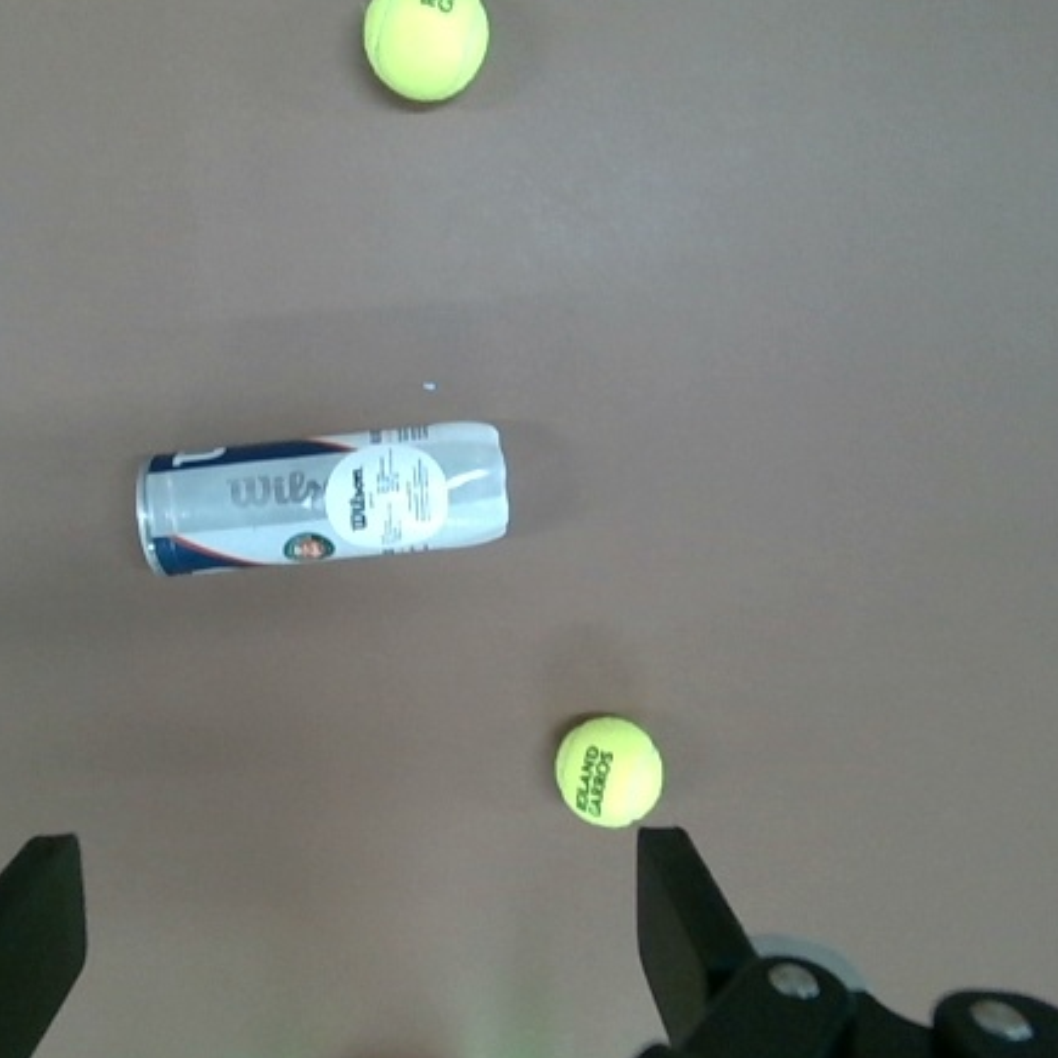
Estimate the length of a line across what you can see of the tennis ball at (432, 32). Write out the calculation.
Physical size ≈ 6.7 cm
Edge pixels: (363, 32), (487, 32)
Apparent size = 487 - 363 = 124 px
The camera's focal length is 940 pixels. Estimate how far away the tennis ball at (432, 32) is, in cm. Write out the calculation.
Depth = focal length · physical size / apparent size = 940 · 6.7 / 124 = 50.8 cm
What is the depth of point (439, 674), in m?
0.633
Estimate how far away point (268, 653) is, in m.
0.629
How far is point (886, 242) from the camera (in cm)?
57.5
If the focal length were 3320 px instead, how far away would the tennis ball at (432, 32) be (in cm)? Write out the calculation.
Depth = focal length · physical size / apparent size = 3320 · 6.7 / 124 = 179.4 cm
